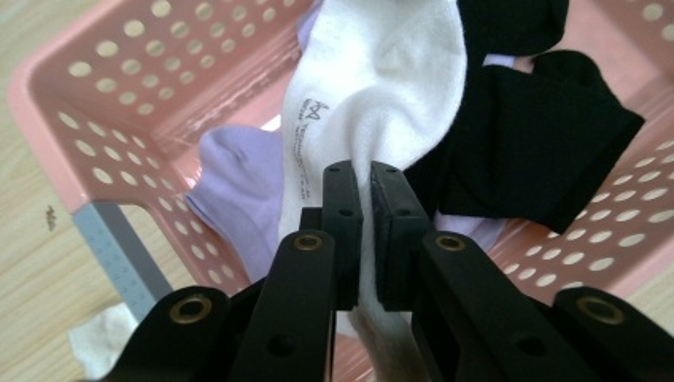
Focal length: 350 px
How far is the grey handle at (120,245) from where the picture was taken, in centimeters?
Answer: 12.9 centimeters
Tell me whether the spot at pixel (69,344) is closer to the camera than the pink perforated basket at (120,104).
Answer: no
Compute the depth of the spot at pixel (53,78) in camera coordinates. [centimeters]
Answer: 14.7 centimeters
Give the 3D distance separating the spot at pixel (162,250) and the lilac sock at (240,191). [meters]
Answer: 0.063 meters
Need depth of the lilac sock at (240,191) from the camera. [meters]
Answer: 0.205 meters
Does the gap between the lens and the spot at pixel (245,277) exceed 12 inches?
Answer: no
